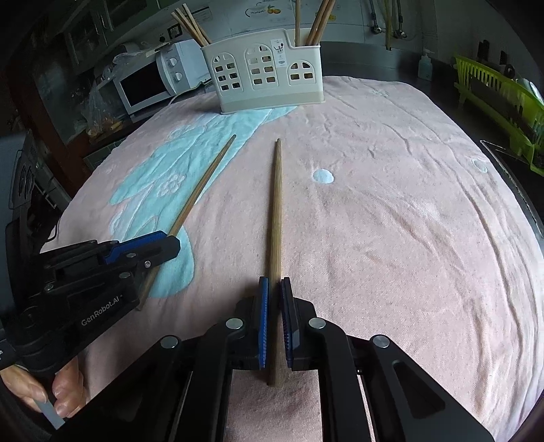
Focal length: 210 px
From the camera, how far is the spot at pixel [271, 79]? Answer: 278mm
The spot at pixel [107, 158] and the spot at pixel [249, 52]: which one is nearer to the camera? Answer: The spot at pixel [249, 52]
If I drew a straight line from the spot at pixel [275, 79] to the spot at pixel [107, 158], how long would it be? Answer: 437mm
